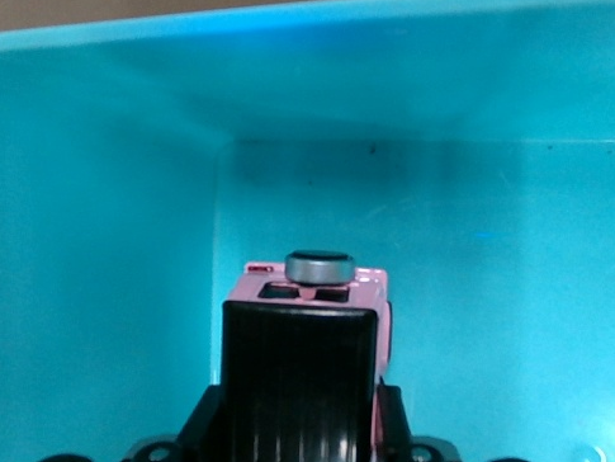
* **depth of the surface at (434, 248):** 179 millimeters
* **camera-to-surface at (407, 272) distance:** 183 millimeters
* **depth of the surface at (237, 460):** 134 millimeters
